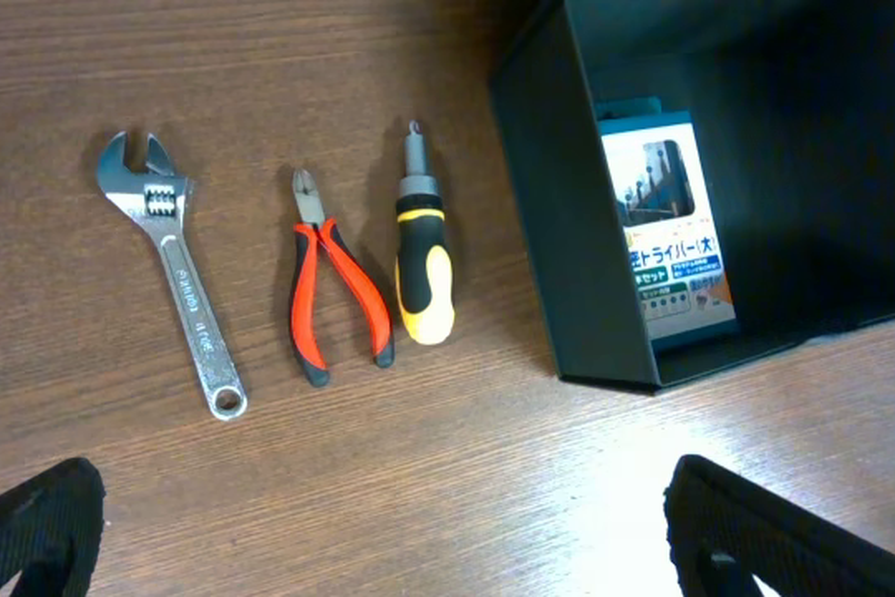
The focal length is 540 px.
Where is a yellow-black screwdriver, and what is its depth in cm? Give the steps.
Location: (423, 259)
Endpoints: (418, 124), (426, 343)
Size in the image = sqrt((426 - 418)^2 + (343 - 124)^2) = 219 px
Physical size ≈ 11.9 cm
Depth = focal length * physical size / size in the image = 540 * 11.9 / 219 = 29.3 cm
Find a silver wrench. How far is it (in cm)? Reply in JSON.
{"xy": [151, 196], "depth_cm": 26.0}
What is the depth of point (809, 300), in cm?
34.7
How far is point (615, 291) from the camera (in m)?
0.251
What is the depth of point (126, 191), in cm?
25.7
